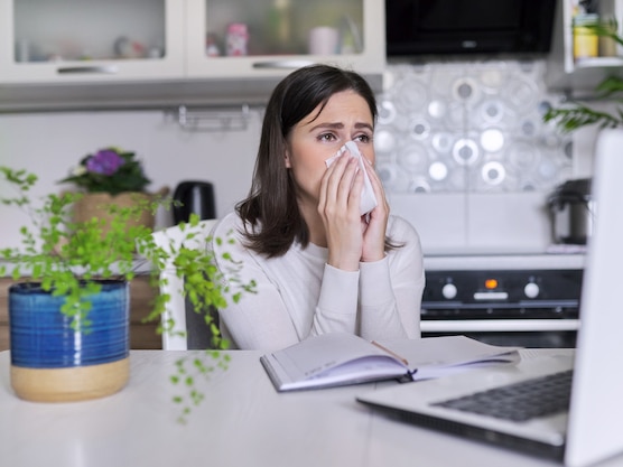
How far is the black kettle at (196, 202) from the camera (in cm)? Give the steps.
Opposite edges: (187, 180), (187, 222)
True span: about 14.0 cm
Span in pixels = 222 - 180 = 42 px
Focal length: about 770 px
Distance from the camera = focal length * true span / span in pixels = 770 * 14.0 / 42 = 256.7 cm
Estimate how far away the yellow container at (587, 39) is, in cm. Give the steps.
Opposite edges: (585, 13), (586, 57)
True span: about 14.0 cm
Span in pixels = sqrt((586 - 585)^2 + (57 - 13)^2) = 44 px
Distance from the camera = focal length * true span / span in pixels = 770 * 14.0 / 44 = 245.0 cm
